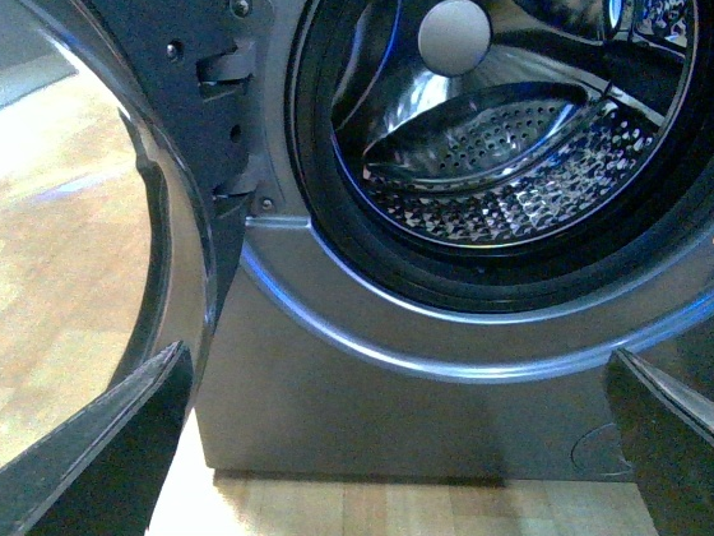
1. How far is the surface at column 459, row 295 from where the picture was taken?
51.0cm
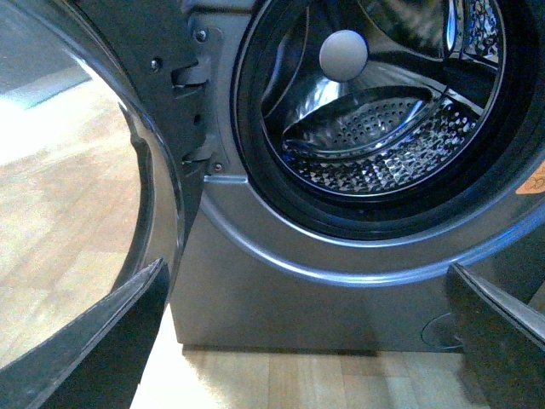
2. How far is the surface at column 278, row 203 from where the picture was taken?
46.5cm
